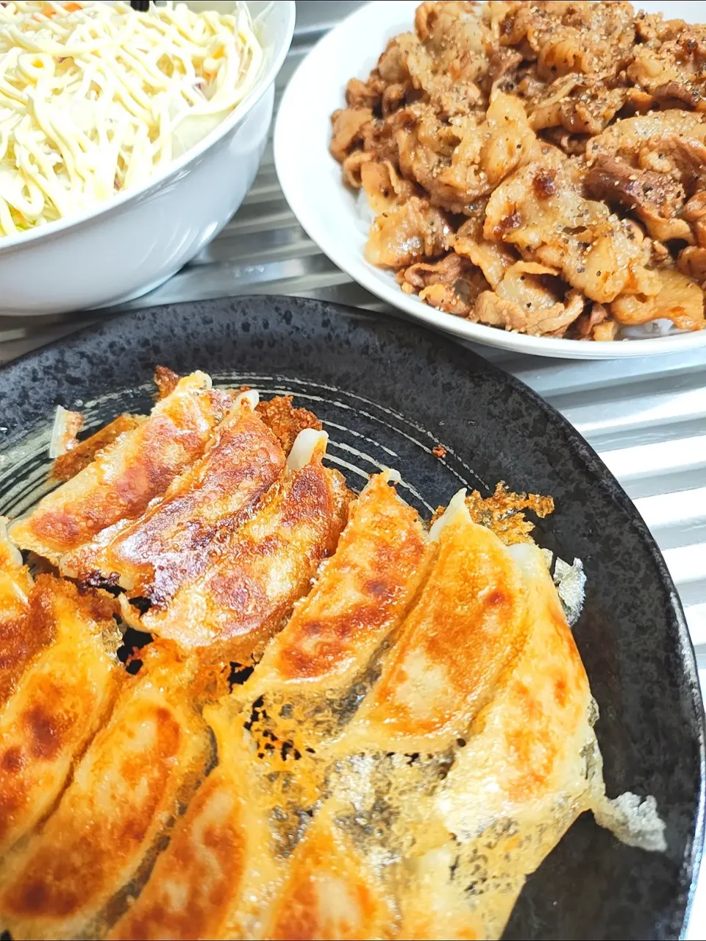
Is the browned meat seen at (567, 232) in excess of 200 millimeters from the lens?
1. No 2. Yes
2
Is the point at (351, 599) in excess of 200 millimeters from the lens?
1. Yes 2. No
1
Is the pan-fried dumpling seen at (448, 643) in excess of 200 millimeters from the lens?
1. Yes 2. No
1
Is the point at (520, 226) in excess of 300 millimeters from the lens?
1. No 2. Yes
2
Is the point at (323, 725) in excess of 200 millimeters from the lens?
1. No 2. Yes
2
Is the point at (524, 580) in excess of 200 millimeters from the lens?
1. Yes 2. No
1
